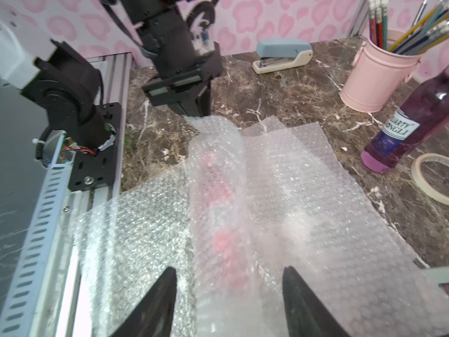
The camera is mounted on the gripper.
What's the approach-axis offset to the dark purple bottle @ (415, 116) from the fingertips?
[A] 0.386 m [B] 0.811 m [C] 0.184 m [D] 1.704 m
[C]
left or right to line up w/ the dark purple bottle @ (415, 116)?
[A] right [B] left
[A]
For alignment with the dark purple bottle @ (415, 116), how much vertical motion in the tool frame does the gripper need?
[A] up by 0.036 m [B] down by 0.036 m
[A]
